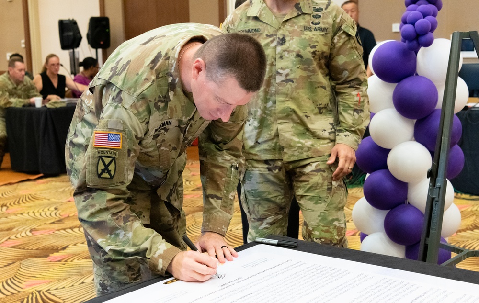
<question>Compared with the white balloon located at (435, 61), is the black marker pen located at (277, 242) closer to the camera? (Y/N)</question>
<answer>Y.</answer>
<question>5 ft — is the purple balloon located at (432, 129) closer than that to the camera? (Y/N)</question>
<answer>N.</answer>
<question>How far does the camera sit from the surface at (314, 229) in feet? Number only.</question>
<answer>10.5</answer>
<question>Looking at this photo, what's the depth of the surface at (367, 151) in feet? Number only.</question>
<answer>12.7</answer>
